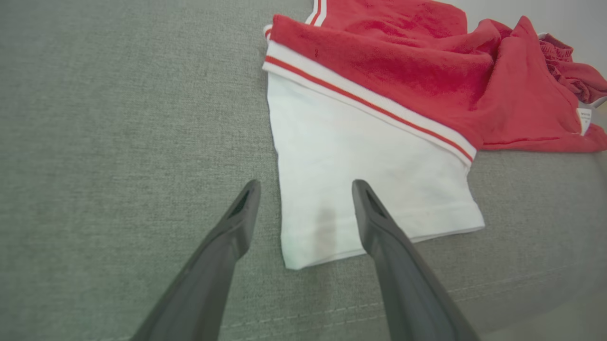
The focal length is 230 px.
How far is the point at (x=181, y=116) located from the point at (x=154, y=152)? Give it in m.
Measured in 3D, the distance from the point at (x=181, y=116) to the point at (x=154, y=152) is 0.025 meters.

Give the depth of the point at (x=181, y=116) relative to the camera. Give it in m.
The point at (x=181, y=116) sits 0.124 meters from the camera.

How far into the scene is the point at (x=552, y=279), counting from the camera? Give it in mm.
The point at (x=552, y=279) has a depth from the camera of 146 millimeters.

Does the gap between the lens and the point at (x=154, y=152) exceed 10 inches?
no

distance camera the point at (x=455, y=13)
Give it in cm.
The range from the camera to the point at (x=455, y=13) is 25.7 centimeters.

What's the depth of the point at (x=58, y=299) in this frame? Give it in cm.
The point at (x=58, y=299) appears at a camera distance of 8.0 centimeters.

